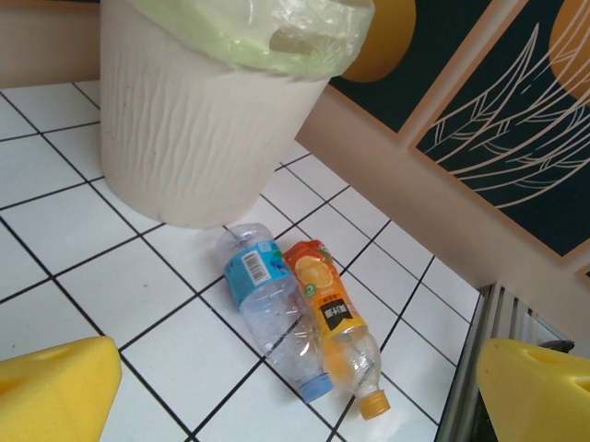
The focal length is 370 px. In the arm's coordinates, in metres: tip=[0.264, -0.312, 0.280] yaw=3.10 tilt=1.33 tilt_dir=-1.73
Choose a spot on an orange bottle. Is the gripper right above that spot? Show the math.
Orange bottle: at (336, 326)
Where the gripper would land: below the image
Gap right in the image ≈ 0.142 m
Gap up in the image ≈ 0.168 m
Image right, in the arm's axes = (cos(yaw), sin(yaw)) = (cos(3.10), sin(3.10)) = (-0.999, 0.042)
Image up, in the arm's axes = (-sin(yaw), cos(yaw)) = (-0.042, -0.999)
Move = gap right × image right + gap up × image up = 0.142 × (-0.999, 0.042) + 0.168 × (-0.042, -0.999) = (-0.149, -0.162) m
New position = tip + move = (0.264, -0.312) + (-0.149, -0.162) = (0.115, -0.474) m
Length of the move = √((-0.149)² + (-0.162)²) = 0.220 m
Lined up (within 0.02 m)? 0.220 ≥ 0.02, so no
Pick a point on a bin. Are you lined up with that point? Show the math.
Bin: at (194, 129)
Where the gripper would land: below the image
Gap right in the image ≈ -0.056 m
Gap up in the image ≈ 0.272 m
Image right, in the arm's axes = (cos(yaw), sin(yaw)) = (cos(3.10), sin(3.10)) = (-0.999, 0.042)
Image up, in the arm's axes = (-sin(yaw), cos(yaw)) = (-0.042, -0.999)
Move = gap right × image right + gap up × image up = -0.056 × (-0.999, 0.042) + 0.272 × (-0.042, -0.999) = (0.045, -0.274) m
New position = tip + move = (0.264, -0.312) + (0.045, -0.274) = (0.309, -0.586) m
Length of the move = √(0.045² + (-0.274)²) = 0.278 m
Lined up (within 0.02 m)? 0.278 ≥ 0.02, so no
